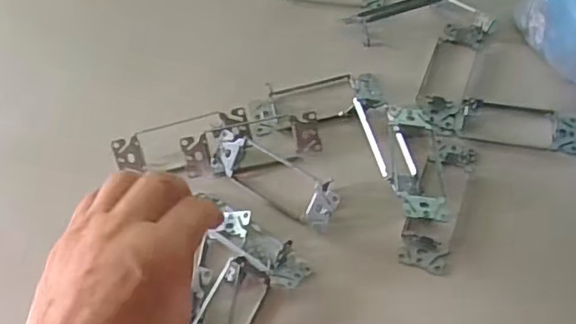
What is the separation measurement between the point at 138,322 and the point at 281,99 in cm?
24.0

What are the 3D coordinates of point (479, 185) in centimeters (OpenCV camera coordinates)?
(14.4, 1.8, 42.7)

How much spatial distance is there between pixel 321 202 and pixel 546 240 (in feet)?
0.527

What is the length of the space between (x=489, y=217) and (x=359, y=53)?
0.566 feet

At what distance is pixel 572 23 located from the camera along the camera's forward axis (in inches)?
16.91

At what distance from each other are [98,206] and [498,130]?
303 mm

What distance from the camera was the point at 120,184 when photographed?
32.8 centimetres

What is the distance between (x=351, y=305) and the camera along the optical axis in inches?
15.16

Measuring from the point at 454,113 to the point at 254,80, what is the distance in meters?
0.166

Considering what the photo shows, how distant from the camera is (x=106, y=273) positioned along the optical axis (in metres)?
0.285

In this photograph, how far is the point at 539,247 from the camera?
1.312 feet

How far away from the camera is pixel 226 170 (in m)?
0.441

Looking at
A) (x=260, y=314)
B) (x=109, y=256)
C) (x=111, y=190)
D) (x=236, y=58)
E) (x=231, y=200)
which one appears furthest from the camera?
(x=236, y=58)

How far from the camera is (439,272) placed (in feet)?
1.305

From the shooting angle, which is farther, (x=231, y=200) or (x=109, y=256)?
(x=231, y=200)

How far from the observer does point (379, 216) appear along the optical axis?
42.2cm

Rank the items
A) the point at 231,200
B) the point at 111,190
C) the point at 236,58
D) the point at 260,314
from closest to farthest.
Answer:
1. the point at 111,190
2. the point at 260,314
3. the point at 231,200
4. the point at 236,58

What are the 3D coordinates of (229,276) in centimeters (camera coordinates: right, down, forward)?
(-4.1, 8.0, 40.1)

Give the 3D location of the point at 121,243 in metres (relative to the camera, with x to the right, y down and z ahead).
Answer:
(-0.084, 0.041, 0.290)

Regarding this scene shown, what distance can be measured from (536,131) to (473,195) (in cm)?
7.8

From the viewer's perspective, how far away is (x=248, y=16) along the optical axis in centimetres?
49.2

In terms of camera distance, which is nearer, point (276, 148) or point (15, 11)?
point (276, 148)
